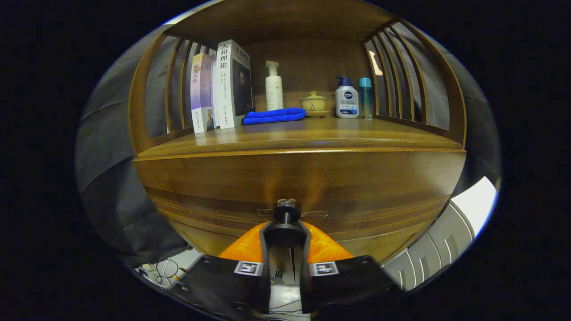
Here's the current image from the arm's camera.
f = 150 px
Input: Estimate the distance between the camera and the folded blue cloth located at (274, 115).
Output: The camera is separated from the folded blue cloth located at (274, 115) by 29 centimetres.
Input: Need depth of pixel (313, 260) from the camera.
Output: Along the camera's viewing axis, pixel (313, 260) is 7 centimetres out.
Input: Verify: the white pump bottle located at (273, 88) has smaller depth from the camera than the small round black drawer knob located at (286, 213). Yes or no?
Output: no
